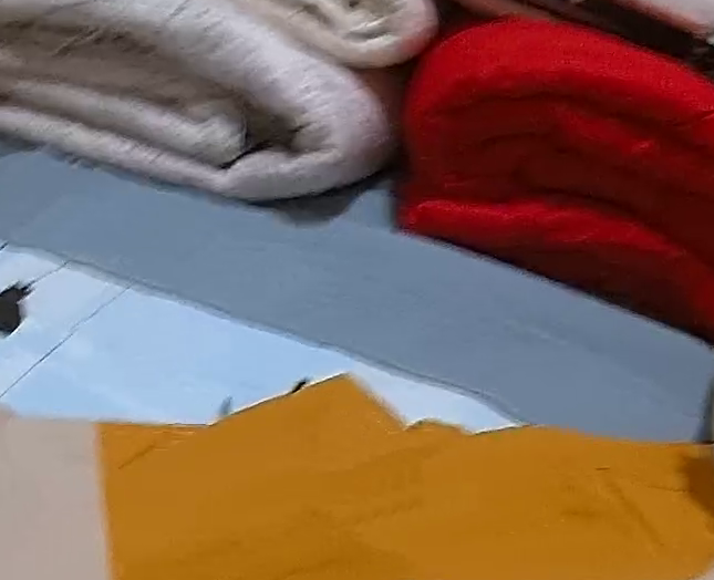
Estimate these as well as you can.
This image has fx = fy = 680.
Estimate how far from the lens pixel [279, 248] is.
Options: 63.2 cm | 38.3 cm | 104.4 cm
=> 63.2 cm
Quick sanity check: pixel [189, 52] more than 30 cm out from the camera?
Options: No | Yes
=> Yes
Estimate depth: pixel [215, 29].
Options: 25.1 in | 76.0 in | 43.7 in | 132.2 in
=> 25.1 in
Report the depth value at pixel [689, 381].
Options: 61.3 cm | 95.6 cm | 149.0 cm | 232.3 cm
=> 61.3 cm
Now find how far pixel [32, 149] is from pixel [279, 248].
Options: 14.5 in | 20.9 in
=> 14.5 in
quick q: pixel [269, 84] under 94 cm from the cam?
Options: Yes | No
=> Yes
